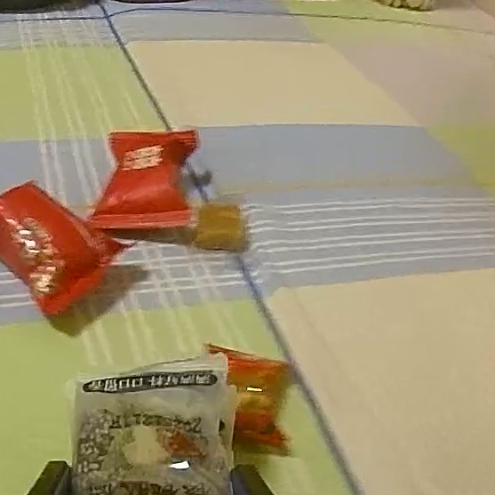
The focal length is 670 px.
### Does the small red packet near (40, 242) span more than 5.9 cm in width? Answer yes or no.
No.

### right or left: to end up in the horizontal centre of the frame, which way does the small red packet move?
Right.

